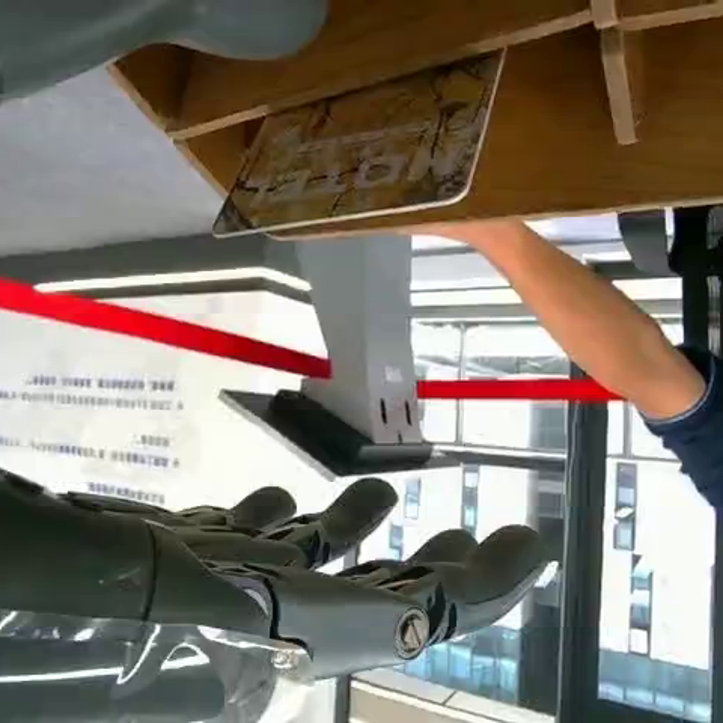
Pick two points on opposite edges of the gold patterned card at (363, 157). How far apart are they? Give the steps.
Actual size ~ 5.3 cm
Opposite edges: (230, 195), (487, 123)
Apparent size = sqrt((487 - 230)**2 + (195 - 123)**2) = 267 px
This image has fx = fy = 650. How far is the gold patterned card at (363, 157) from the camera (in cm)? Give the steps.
Depth = focal length * actual size / apparent size = 650 * 5.3 / 267 = 12.9 cm
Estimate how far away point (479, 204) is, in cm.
15.0
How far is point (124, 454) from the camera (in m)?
3.293
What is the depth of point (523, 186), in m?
0.145
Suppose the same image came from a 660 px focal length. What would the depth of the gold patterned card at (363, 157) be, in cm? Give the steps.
Depth = focal length * actual size / apparent size = 660 * 5.3 / 267 = 13.1 cm
